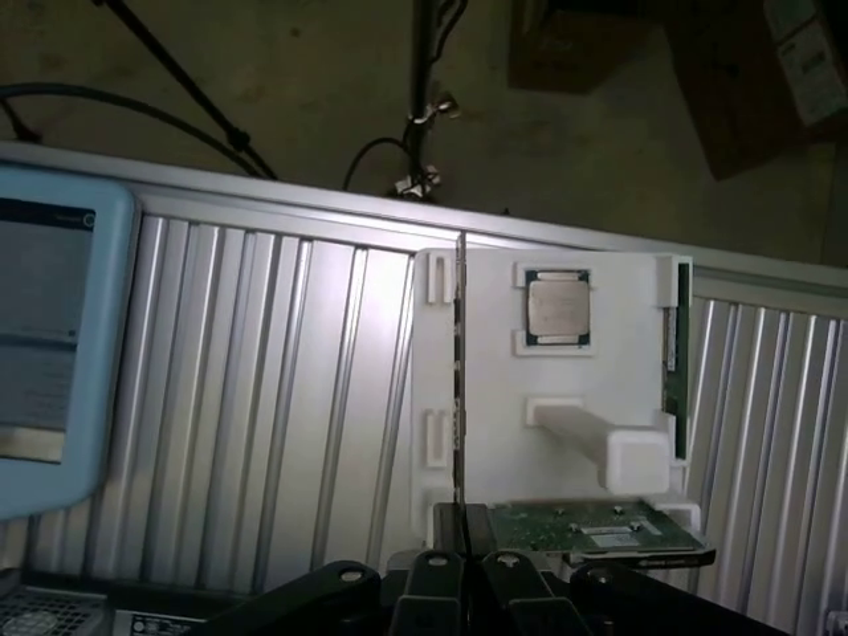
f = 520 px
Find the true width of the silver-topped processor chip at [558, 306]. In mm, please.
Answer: about 44 millimetres
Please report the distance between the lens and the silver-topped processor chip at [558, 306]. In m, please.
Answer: about 0.359 metres
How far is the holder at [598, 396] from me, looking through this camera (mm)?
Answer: about 372 millimetres
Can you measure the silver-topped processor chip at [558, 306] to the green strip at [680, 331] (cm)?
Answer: about 8.5 centimetres
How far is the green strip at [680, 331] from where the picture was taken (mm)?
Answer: about 355 millimetres
